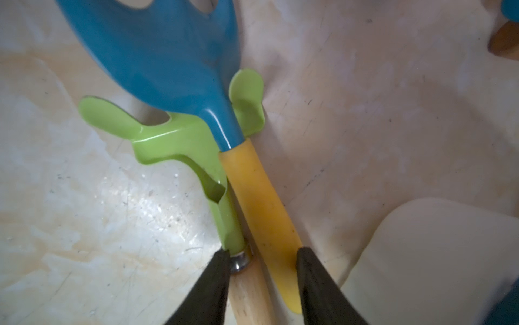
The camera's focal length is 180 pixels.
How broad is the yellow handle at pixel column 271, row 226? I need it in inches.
0.8 in.

